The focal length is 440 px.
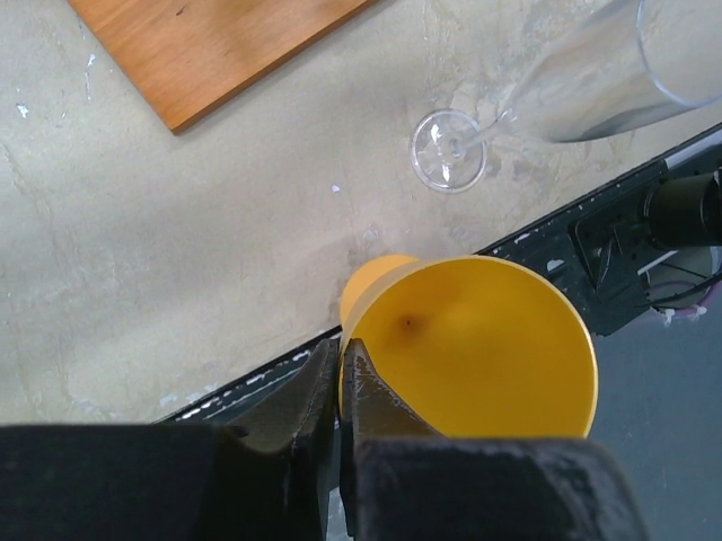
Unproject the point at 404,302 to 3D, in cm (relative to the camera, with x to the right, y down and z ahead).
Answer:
(1.8, 1.4, 21.4)

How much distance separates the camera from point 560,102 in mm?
206

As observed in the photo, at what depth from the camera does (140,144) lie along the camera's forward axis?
0.989 ft

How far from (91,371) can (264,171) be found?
7.29 inches

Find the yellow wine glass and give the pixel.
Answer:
(485, 344)

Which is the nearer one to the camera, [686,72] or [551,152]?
[686,72]

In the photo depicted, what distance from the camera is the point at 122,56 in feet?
0.913

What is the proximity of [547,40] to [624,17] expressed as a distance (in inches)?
10.04

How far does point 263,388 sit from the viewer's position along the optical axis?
33.1 centimetres

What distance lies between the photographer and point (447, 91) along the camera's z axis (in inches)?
14.19

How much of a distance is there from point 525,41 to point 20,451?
0.438 m

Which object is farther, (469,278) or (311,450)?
(469,278)

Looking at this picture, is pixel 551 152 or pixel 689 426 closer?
pixel 551 152

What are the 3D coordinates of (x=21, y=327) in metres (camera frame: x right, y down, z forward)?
(-0.229, 0.035, 0.288)

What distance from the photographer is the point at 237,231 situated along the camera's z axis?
1.057 feet

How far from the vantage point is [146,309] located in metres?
0.308

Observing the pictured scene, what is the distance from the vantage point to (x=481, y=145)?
0.371 metres

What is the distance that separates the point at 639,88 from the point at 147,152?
291mm
